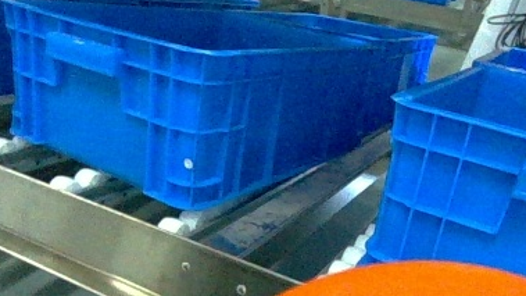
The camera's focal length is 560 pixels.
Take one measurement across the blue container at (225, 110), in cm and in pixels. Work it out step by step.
True size ≈ 50.8 cm
Edge pixels: (16, 100), (371, 118)
Size in the image = sqrt((371 - 16)^2 + (118 - 100)^2) = 355 px
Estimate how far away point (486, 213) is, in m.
0.421
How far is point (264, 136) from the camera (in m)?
0.633
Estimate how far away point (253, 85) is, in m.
0.578
